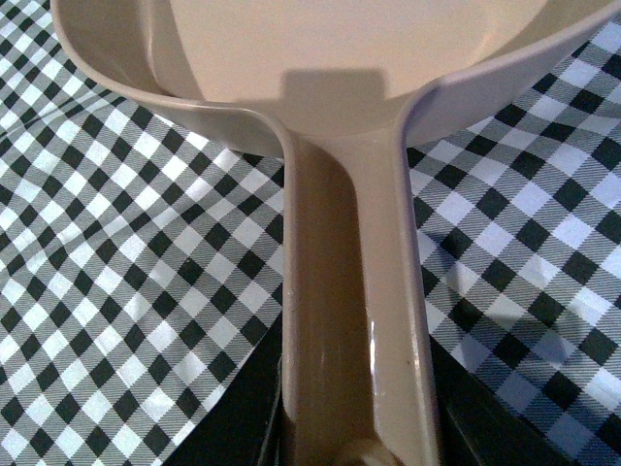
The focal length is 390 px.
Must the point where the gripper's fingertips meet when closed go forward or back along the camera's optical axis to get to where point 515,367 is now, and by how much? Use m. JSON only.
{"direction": "forward", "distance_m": 0.039}

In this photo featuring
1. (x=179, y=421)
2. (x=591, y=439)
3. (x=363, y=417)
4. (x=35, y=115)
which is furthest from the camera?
(x=35, y=115)

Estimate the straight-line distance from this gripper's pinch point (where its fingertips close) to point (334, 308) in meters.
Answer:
0.018

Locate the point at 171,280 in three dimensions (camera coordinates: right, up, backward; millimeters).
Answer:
(-64, -19, -177)

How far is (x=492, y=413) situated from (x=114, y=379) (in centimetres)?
16.1

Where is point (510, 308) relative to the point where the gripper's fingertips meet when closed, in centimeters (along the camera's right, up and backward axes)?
(6.7, -0.5, -4.4)

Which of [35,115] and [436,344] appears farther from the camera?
[35,115]

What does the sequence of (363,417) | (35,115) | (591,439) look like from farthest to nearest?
(35,115)
(591,439)
(363,417)

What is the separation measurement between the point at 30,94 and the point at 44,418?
190 millimetres

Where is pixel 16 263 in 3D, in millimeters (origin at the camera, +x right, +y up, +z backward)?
(-155, -14, -202)

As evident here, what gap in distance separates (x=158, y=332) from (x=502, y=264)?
0.148 meters

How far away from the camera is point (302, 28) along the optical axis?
0.172m

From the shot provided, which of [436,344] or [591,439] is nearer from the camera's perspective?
[436,344]

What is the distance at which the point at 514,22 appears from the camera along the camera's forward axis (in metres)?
0.147

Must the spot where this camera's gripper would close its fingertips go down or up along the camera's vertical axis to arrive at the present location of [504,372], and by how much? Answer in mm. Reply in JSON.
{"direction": "down", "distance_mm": 28}

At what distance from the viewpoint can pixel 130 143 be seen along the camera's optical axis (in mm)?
202

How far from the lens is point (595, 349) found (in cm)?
13.7

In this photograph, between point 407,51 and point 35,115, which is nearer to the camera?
point 407,51

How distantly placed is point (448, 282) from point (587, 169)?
0.069 metres

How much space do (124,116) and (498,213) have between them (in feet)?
0.622

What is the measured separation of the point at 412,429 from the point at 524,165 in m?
0.124

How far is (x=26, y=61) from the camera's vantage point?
247 millimetres

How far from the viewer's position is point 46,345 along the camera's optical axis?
0.610 ft

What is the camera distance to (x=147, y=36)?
0.586 feet

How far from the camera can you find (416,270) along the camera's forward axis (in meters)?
0.077

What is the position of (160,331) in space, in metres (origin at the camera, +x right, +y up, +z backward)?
(-0.067, -0.042, -0.173)

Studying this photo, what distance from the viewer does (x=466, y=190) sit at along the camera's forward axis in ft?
0.511
